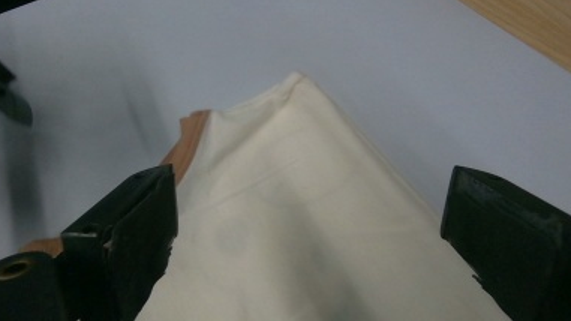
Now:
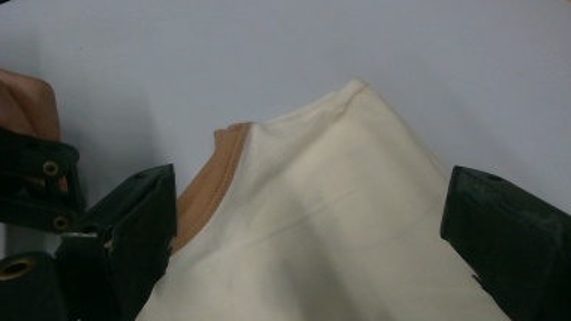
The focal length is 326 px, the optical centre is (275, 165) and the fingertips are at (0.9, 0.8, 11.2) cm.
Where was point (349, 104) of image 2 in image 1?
[292, 92]
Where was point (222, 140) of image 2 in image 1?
[185, 125]
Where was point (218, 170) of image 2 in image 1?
[182, 148]
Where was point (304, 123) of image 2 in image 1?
[256, 109]
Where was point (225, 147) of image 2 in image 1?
[188, 130]
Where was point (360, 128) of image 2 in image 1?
[300, 111]
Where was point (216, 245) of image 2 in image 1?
[182, 209]
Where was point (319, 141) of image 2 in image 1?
[267, 123]
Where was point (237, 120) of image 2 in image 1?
[197, 108]
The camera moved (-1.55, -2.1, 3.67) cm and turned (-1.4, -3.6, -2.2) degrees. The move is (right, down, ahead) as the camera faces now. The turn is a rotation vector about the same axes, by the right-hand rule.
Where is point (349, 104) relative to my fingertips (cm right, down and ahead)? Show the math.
Match in image 1: (292, 92)
Lens distortion: small
Without the rotation = (292, 92) rotated by (1.4, 3.6, 2.2) degrees = (316, 84)
Shift in x = 316 - 349 = -33 px
Pixels from centre = 316 - 275 = 41 px
Depth = (focal length * move right - pixels from centre * move ahead) / shift = (326 * (-1.55) - 41 * 3.67) / (-33) = (-505.3 - 150.47) / (-33) = -655.77 / (-33) = 19.9 cm
Right of the camera = (x - centre x) * depth / focal length = (349 - 275) * 19.9 / 326 = 4.5 cm
Down from the camera = (y - centre y) * depth / focal length = (104 - 165) * 19.9 / 326 = -3.7 cm
Offset = (right, down, depth) - fingertips = (4.5, -3.7, 19.9) - (0.9, 0.8, 11.2) = (3.6, -4.5, 8.7) cm
Between the fingers? no
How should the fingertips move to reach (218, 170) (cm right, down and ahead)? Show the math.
Match in image 1: (182, 148)
Lens distortion: small
Without the rotation = (182, 148) rotated by (1.4, 3.6, 2.2) degrees = (205, 137)
Shift in y = 137 - 170 = -33 px
Pixels from centre = 137 - 165 = -28 px
Depth = (focal length * move down - pixels from centre * move ahead) / shift = (326 * (-2.1) - (-28) * 3.67) / (-33) = (-684.6 - (-102.76)) / (-33) = -581.84 / (-33) = 17.6 cm
Right of the camera = (x - centre x) * depth / focal length = (218 - 275) * 17.6 / 326 = -3.1 cm
Down from the camera = (y - centre y) * depth / focal length = (170 - 165) * 17.6 / 326 = 0.3 cm
Offset = (right, down, depth) - fingertips = (-3.1, 0.3, 17.6) - (0.9, 0.8, 11.2) = (-4.0, -0.5, 6.4) cm
Between the fingers? no
